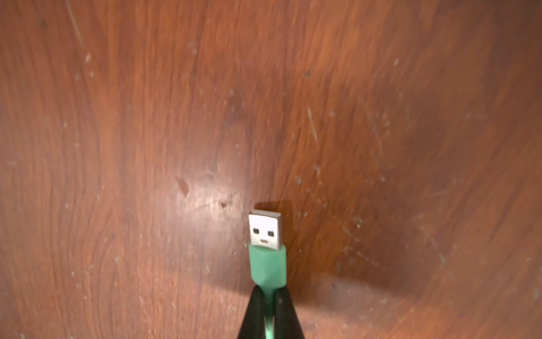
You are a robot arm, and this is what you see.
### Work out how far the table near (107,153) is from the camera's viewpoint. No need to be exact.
89 mm.

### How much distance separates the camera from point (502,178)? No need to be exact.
71 mm.

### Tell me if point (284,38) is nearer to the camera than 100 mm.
Yes.

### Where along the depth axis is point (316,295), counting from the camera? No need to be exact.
94 mm.

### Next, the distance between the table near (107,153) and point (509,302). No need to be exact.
167 mm.

